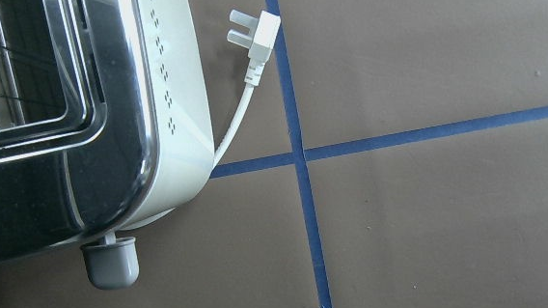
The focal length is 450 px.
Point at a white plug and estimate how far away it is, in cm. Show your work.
Position in the image: (260, 40)
Edge pixels: (227, 39), (271, 52)
Size in the image = √((271 − 227)² + (52 − 39)²) = 46 px
True size ≈ 3.5 cm
Depth = focal length × true size / size in the image = 450 × 3.5 / 46 = 34.2 cm
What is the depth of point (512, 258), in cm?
37.9
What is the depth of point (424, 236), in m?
0.376
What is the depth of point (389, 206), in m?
0.374
